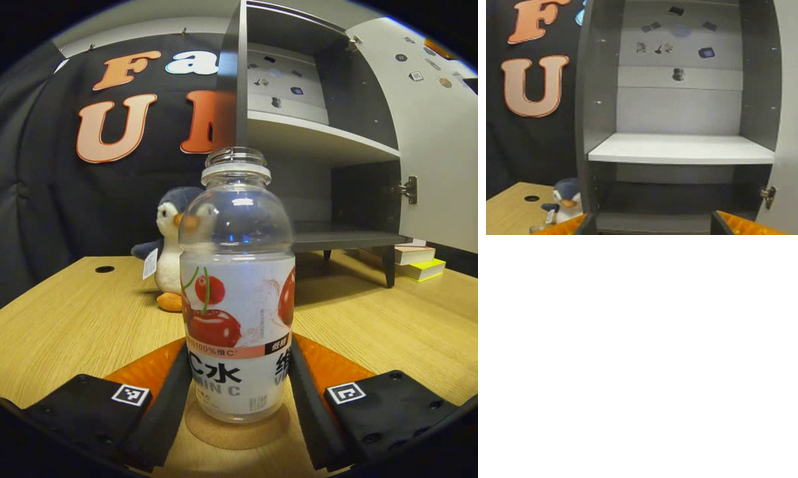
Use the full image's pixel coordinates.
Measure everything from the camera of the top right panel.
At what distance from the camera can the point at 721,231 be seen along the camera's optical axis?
0.12 m

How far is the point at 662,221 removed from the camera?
532 millimetres

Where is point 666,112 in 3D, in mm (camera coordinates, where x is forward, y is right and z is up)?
(748, 76, 18)

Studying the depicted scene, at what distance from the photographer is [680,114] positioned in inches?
29.29

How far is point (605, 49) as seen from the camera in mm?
553

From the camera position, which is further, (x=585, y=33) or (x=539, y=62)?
(x=539, y=62)

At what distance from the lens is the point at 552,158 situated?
1.01 metres

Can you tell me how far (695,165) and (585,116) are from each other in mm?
480

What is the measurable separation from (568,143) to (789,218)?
878 mm

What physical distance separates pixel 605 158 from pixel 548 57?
71.0cm

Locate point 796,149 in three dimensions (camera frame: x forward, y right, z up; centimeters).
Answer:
(33.9, 26.0, -6.0)

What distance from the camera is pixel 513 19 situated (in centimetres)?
96.9

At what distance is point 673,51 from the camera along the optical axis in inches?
28.74

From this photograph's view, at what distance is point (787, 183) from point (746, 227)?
32.8 cm

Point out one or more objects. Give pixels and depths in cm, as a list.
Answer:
- cabinet [679, 96]: 73.8 cm

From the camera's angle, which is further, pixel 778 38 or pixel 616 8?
pixel 616 8

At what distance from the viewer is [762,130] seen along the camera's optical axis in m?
0.53

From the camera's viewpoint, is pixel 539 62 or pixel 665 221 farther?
pixel 539 62
